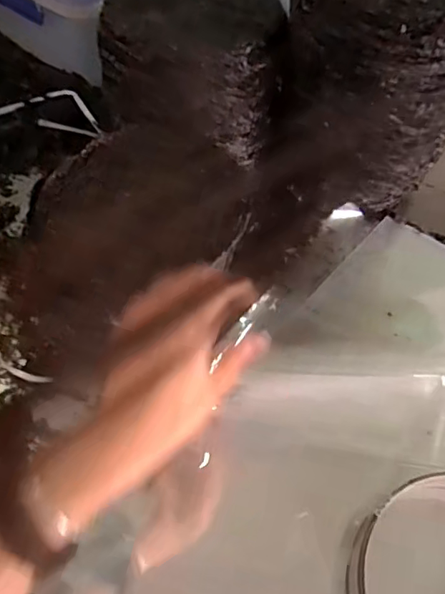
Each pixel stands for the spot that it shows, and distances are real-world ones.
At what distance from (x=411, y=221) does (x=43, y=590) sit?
60.8cm

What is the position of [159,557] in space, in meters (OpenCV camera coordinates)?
(-0.065, 0.265, 0.521)

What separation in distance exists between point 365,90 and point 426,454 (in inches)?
14.22

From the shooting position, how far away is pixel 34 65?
0.797 meters

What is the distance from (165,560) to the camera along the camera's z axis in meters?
0.520

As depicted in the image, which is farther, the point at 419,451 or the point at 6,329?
the point at 6,329

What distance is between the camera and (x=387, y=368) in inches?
21.33

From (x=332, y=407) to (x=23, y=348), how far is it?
338 mm

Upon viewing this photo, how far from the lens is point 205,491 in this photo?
21.51 inches

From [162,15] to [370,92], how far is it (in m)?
0.236

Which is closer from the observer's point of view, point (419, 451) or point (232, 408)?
point (419, 451)

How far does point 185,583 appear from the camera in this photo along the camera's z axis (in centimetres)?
51.0

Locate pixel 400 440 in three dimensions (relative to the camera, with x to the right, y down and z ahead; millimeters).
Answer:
(176, 142, 513)

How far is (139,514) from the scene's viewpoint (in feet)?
1.756

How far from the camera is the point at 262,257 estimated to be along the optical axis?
0.714 metres

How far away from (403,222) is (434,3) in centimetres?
27.1

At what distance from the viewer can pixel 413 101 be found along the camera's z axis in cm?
53.4

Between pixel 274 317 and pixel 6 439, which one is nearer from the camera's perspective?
pixel 6 439

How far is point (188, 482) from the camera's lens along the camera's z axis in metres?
0.550

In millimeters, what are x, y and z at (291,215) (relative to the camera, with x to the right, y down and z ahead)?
(89, -104, 684)

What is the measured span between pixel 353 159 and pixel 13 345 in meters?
0.434
